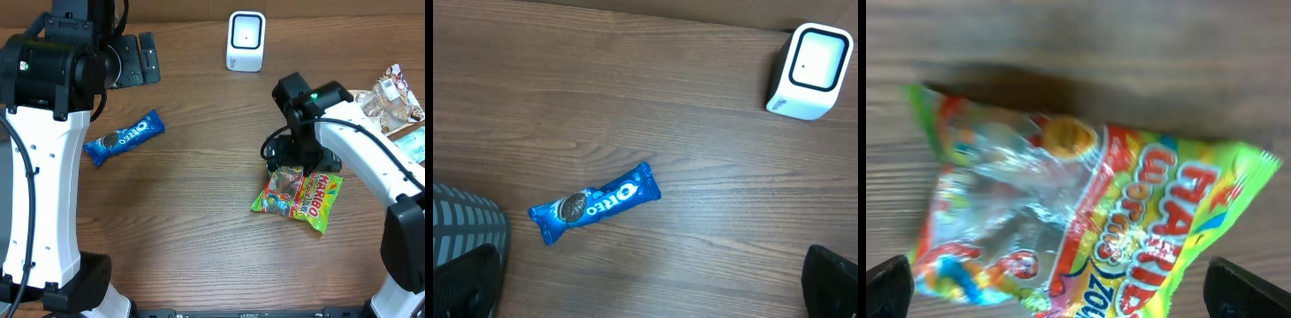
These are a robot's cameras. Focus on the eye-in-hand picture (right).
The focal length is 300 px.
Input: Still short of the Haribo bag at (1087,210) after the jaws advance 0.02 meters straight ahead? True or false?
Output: true
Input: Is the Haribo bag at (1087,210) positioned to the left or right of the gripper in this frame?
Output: right
